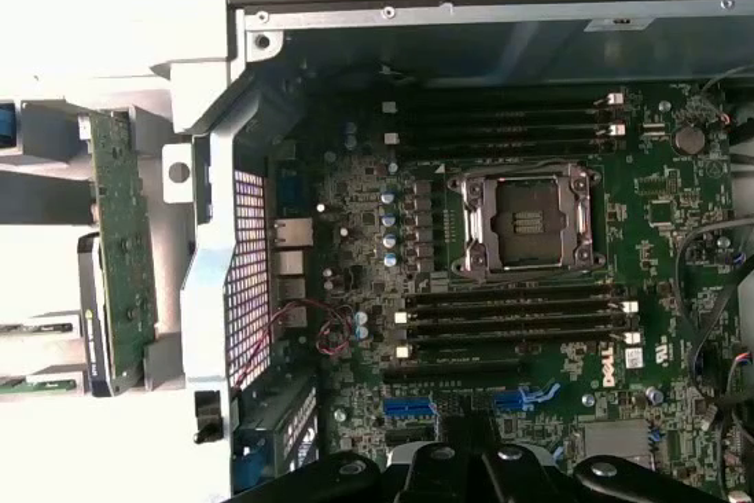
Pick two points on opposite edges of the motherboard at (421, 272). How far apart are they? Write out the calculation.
Physical span ≈ 25.7 cm
Opposite edges: (276, 265), (670, 285)
Span in pixels = √((670 - 276)² + (285 - 265)²) = 395 px
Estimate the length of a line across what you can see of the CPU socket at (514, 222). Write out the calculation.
Physical span ≈ 8.2 cm
Opposite edges: (466, 228), (589, 215)
Span in pixels = √((589 - 466)² + (228 - 215)²) = 124 px
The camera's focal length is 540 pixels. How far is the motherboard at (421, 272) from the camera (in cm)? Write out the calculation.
Distance = focal length × physical span / span in pixels = 540 × 25.7 / 395 = 35.1 cm
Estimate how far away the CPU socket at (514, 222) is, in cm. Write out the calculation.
Distance = focal length × physical span / span in pixels = 540 × 8.2 / 124 = 35.7 cm
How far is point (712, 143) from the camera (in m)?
0.368
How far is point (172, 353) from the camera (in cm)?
35.4
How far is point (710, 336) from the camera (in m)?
0.361
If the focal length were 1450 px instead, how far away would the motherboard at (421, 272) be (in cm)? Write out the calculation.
Distance = focal length × physical span / span in pixels = 1450 × 25.7 / 395 = 94.3 cm
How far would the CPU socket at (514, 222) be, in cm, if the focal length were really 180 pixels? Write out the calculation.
Distance = focal length × physical span / span in pixels = 180 × 8.2 / 124 = 11.9 cm
